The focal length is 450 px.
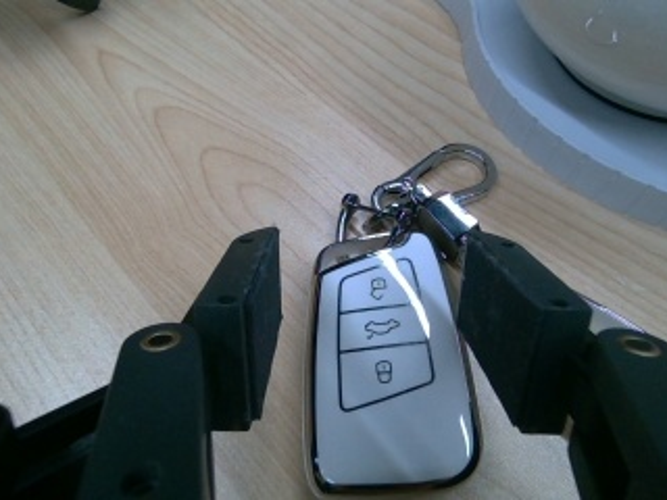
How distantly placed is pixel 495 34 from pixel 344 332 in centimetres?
12.9

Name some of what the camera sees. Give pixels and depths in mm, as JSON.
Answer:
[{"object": "white bowl", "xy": [663, 53], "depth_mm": 107}]

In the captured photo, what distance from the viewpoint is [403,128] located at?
164mm

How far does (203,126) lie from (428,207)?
0.296 ft

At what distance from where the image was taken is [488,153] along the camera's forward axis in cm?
15.8

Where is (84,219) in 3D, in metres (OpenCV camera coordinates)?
(-0.081, -0.010, 0.148)

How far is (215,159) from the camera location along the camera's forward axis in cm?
15.9

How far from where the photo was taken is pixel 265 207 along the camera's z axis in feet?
0.488

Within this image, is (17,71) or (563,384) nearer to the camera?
(563,384)

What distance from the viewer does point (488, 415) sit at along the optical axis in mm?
116

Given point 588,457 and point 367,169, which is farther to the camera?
point 367,169

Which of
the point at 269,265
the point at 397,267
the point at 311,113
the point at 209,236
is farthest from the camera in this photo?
the point at 311,113

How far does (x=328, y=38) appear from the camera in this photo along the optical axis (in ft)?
0.621

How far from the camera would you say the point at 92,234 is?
0.476 feet

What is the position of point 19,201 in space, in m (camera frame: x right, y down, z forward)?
(-0.106, -0.017, 0.152)

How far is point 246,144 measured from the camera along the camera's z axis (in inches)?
6.38

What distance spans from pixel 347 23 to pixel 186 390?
18.0 cm

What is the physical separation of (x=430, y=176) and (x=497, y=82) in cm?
4.1
